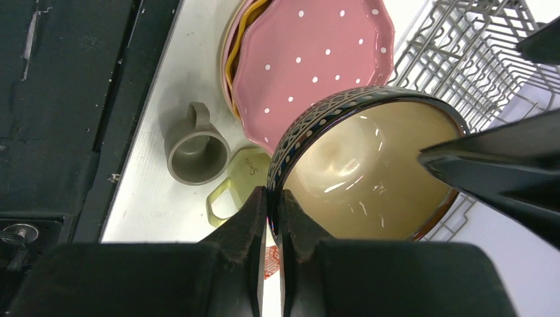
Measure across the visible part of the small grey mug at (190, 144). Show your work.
Real size ≈ 7.3 cm
Edge pixels: (178, 122), (211, 180)
Apparent size = √((211 - 178)² + (180 - 122)²) = 67 px
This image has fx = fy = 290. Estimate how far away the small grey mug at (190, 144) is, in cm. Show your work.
Depth = focal length × real size / apparent size = 290 × 7.3 / 67 = 31.6 cm
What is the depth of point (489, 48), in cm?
48.6
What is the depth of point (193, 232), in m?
0.430
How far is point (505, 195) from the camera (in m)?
0.101
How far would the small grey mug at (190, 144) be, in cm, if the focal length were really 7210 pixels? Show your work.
Depth = focal length × real size / apparent size = 7210 × 7.3 / 67 = 785.6 cm
